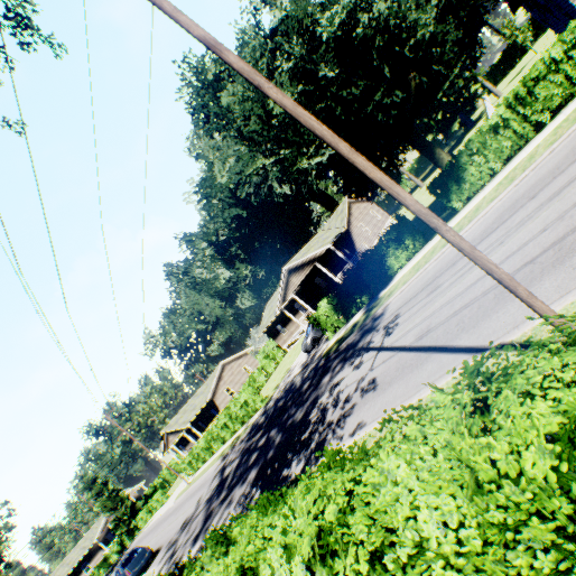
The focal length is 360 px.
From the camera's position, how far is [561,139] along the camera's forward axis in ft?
37.1

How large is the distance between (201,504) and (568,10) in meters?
38.4

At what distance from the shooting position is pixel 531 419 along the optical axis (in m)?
1.99

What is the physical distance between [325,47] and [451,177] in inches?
325

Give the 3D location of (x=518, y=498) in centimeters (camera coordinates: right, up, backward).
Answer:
(139, -126, -212)

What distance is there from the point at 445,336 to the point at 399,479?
711 cm

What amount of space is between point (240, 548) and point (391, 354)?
8.19m

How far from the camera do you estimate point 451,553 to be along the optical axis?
2514 mm

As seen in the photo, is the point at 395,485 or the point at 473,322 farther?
the point at 473,322

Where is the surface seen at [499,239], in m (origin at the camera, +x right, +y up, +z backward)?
(6.45, 1.50, -10.42)

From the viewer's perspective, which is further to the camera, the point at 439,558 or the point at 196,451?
the point at 196,451

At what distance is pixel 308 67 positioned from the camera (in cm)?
1392

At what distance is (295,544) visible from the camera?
12.9ft

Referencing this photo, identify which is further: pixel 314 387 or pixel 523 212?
pixel 314 387

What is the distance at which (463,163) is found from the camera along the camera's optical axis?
53.3 ft

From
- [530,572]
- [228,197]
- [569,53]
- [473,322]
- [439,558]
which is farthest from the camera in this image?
[228,197]

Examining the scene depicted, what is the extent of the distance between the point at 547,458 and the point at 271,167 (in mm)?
15424

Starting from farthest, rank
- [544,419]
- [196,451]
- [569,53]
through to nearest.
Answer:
[196,451]
[569,53]
[544,419]

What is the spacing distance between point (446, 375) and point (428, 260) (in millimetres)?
9113

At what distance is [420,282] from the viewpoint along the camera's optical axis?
48.8ft

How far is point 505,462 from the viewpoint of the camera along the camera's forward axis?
210cm

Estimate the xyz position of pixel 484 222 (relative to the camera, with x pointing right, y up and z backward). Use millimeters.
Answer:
(7387, 2481, -12830)

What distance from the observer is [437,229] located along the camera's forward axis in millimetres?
4749
